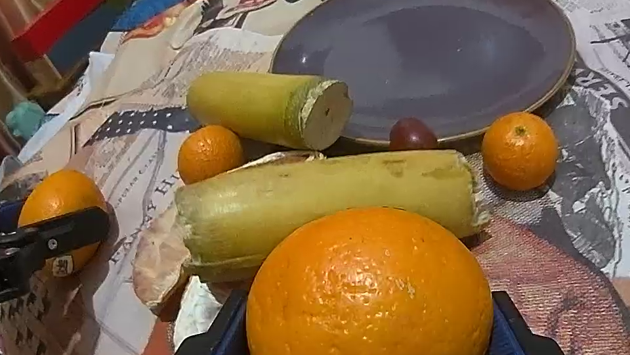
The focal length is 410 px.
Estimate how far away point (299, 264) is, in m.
0.093
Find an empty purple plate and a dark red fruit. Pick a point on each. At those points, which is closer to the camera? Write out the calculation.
Empty purple plate: at (431, 52), depth: about 25.0 cm
Dark red fruit: at (411, 135), depth: about 16.9 cm
Compare the depths: 16.9 < 25.0
Closer: dark red fruit
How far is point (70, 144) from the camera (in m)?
0.317
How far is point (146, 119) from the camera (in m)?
0.259
